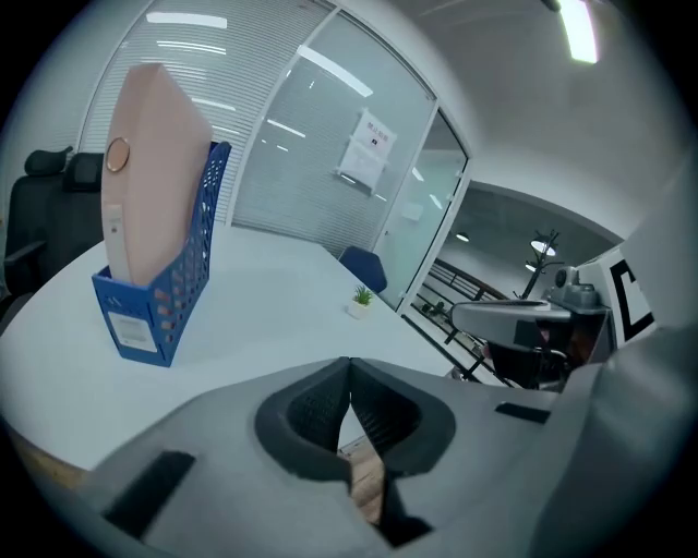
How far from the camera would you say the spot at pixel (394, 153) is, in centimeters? 104.3 cm
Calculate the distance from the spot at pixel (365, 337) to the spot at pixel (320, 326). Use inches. 4.5 in
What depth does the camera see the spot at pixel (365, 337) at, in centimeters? 38.1 cm
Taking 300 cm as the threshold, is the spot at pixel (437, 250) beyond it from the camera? No
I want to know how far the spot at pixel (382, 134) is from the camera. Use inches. 36.1 in
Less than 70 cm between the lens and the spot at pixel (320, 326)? Yes
